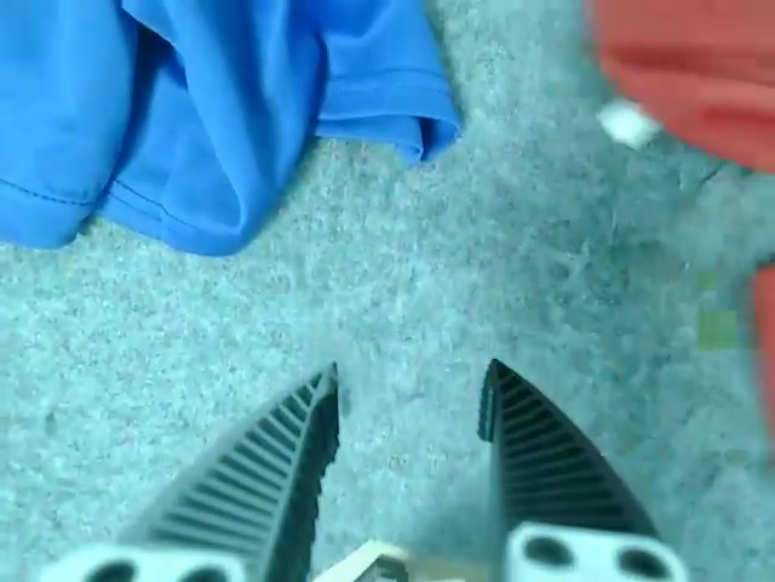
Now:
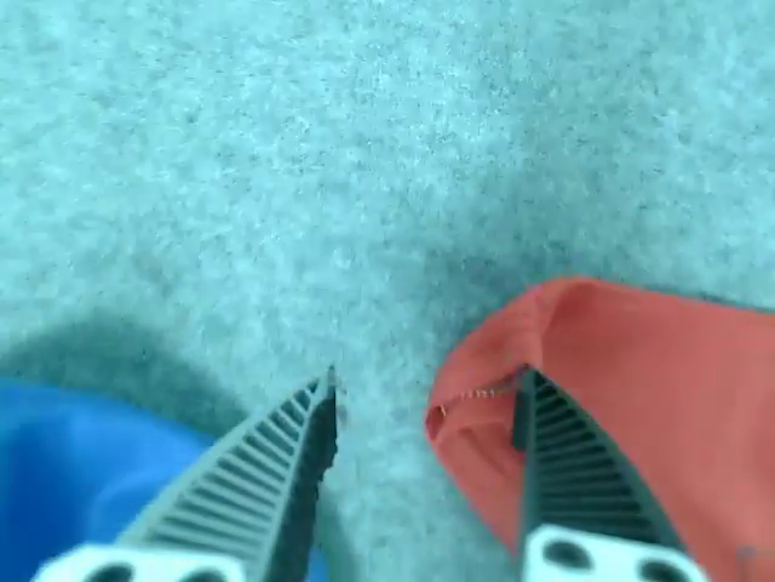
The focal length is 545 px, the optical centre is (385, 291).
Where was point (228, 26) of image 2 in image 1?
out of view
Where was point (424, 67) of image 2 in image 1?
out of view
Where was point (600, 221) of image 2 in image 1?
out of view
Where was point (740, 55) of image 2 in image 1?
out of view
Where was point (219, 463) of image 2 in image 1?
on the gripper
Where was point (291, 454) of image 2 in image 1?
on the gripper
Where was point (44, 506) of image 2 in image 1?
out of view
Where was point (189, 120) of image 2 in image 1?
out of view
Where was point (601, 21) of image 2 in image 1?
out of view
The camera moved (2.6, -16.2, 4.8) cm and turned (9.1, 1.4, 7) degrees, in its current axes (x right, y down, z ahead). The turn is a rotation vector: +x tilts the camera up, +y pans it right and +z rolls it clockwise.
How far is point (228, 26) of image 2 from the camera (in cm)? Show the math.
Match in image 1: out of view, so can't triangulate
Depth by eye ≈ 22.4 cm
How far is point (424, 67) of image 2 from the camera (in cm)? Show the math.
Match in image 1: out of view, so can't triangulate
Depth by eye ≈ 22.4 cm
